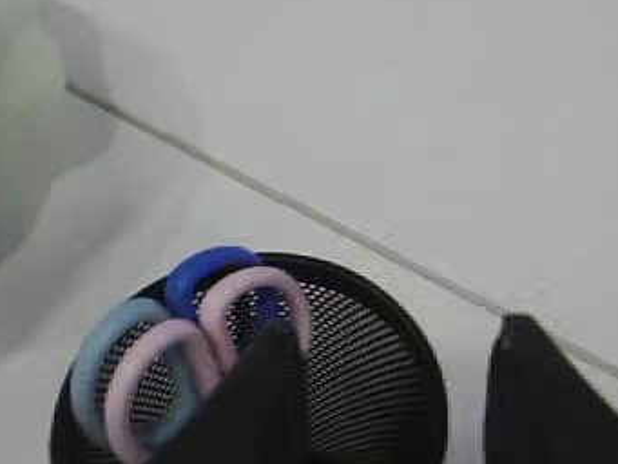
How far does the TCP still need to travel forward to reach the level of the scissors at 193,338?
Approx. 56 millimetres.
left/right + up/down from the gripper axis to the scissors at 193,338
Left 41 millimetres and down 39 millimetres.
